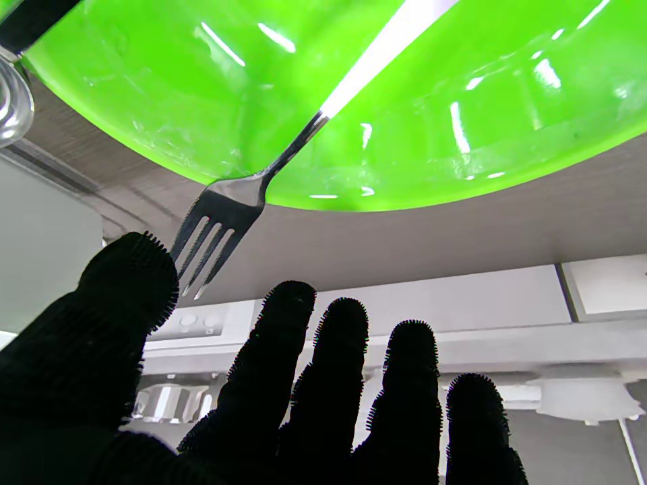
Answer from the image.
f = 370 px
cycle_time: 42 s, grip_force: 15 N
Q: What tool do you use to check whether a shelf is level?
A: A spirit level
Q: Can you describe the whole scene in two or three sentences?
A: A shiny green dish sits on a grey-brown surface with a fork lying across its rim. Black fingers with fuzzy-looking edges come up from the bottom of the frame. White and grey furniture or equipment is visible behind them.
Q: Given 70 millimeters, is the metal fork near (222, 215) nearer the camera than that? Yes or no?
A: No.
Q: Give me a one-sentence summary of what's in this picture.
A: A black gripper hand with five fingers is reaching toward a fork that rests on a shiny green dish.
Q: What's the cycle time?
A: The cycle time is 42 s.
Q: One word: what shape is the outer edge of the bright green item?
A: Curved
